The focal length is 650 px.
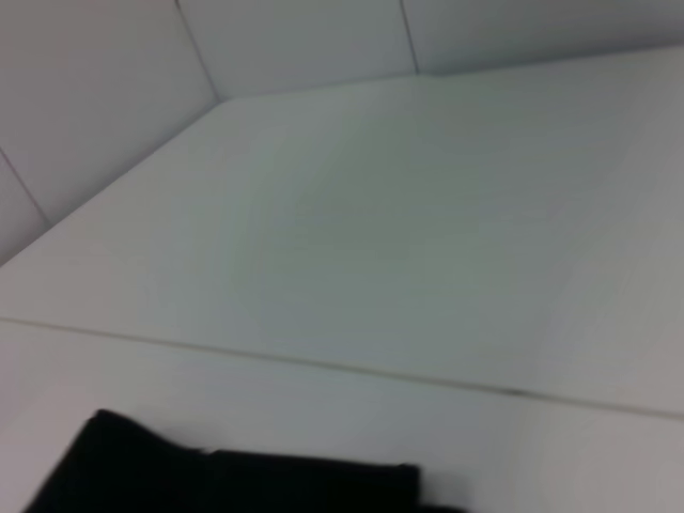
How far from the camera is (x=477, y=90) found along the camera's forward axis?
2.787 feet

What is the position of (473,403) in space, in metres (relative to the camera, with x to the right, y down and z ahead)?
(0.078, 0.090, 0.403)

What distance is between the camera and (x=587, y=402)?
38.0 cm

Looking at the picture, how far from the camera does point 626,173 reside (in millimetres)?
570

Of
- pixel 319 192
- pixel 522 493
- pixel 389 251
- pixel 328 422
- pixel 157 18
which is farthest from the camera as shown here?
pixel 157 18

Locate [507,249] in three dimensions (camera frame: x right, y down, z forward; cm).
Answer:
(12.9, -0.7, 53.0)

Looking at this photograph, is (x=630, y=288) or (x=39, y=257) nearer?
(x=630, y=288)

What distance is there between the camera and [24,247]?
0.887 metres

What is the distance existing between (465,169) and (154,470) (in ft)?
1.368

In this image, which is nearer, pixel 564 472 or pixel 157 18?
pixel 564 472

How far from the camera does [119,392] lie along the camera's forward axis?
1.729 ft

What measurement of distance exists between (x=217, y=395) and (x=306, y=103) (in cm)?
64.2

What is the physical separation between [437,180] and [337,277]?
0.565 ft

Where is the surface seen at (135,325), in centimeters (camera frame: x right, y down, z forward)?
(-19.9, 6.3, 60.8)

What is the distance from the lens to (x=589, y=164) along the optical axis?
60.3 cm

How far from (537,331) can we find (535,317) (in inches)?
0.56

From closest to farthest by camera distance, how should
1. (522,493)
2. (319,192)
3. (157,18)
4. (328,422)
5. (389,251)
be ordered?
(522,493) → (328,422) → (389,251) → (319,192) → (157,18)

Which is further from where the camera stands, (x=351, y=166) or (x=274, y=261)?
(x=351, y=166)

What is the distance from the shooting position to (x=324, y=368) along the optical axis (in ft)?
1.556

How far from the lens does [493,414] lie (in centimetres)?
39.2

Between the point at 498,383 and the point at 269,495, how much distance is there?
0.513 ft

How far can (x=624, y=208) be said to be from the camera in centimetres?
52.7

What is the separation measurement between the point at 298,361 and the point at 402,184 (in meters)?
0.271
